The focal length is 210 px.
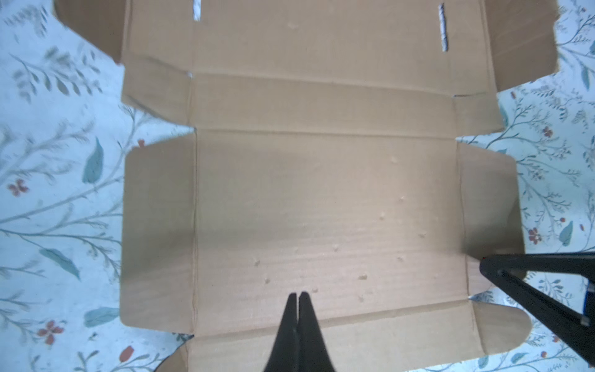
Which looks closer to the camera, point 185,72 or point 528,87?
point 185,72

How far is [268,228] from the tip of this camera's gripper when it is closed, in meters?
0.098

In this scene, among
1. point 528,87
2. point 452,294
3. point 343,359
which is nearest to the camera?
point 343,359

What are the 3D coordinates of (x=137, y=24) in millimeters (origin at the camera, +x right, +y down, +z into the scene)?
(-142, -135, 185)

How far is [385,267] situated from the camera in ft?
0.665

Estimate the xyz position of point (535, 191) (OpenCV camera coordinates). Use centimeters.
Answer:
(28.6, 0.6, 25.0)

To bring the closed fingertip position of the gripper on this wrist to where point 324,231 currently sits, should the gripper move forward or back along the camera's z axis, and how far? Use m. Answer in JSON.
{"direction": "forward", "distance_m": 0.102}

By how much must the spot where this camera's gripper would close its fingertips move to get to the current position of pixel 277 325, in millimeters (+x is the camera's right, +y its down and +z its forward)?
(-17, 62, 86)

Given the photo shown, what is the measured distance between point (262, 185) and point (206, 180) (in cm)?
4.8

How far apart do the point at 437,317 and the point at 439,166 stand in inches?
5.67

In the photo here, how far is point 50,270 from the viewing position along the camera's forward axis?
0.156 meters

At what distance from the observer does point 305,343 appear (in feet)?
0.217

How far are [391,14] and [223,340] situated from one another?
1.152 ft

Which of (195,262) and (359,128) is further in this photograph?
(359,128)

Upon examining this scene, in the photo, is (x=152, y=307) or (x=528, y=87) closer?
(x=152, y=307)

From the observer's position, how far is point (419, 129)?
0.228 meters

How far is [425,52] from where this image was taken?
24.1 cm

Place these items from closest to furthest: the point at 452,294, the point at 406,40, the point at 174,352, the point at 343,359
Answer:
1. the point at 174,352
2. the point at 343,359
3. the point at 452,294
4. the point at 406,40

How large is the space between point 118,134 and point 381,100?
0.813ft

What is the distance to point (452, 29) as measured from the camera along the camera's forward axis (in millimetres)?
252

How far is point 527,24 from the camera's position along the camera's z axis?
22.6 cm

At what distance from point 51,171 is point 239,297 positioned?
0.570 feet

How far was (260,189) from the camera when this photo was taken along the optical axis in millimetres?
190

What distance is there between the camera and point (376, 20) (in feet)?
0.764

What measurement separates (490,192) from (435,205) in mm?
77

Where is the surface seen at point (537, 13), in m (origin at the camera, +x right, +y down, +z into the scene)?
(0.250, -0.169, 0.218)

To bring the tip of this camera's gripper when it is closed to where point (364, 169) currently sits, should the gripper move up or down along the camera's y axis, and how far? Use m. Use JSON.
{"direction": "up", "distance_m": 0.067}
